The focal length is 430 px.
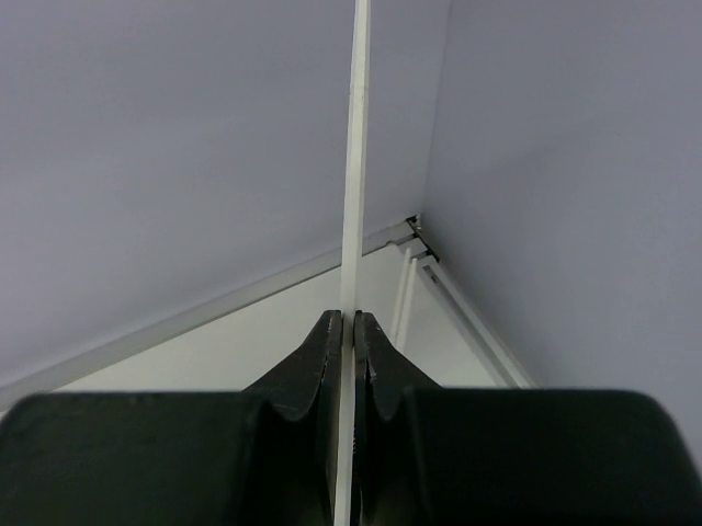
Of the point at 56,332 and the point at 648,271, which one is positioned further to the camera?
the point at 56,332

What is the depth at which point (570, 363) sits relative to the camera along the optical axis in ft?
1.25

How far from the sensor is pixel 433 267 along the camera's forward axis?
1.682ft

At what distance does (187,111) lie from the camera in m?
0.31

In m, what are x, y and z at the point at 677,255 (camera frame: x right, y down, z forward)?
(0.196, -0.003, 0.254)

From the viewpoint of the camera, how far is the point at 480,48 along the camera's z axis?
1.105ft

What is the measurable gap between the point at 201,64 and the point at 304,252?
0.25 m

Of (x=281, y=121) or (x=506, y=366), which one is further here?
(x=506, y=366)

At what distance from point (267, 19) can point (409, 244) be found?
1.001 ft

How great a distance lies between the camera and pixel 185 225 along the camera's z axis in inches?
15.37

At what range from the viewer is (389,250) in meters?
0.50

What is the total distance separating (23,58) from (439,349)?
39.0 centimetres

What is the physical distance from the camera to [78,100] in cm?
27.4

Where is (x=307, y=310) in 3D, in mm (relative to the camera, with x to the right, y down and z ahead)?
(-42, 52, 458)

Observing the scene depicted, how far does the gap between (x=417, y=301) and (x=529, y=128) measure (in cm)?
20.9

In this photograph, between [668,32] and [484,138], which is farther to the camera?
[484,138]

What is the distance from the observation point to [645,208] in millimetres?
261
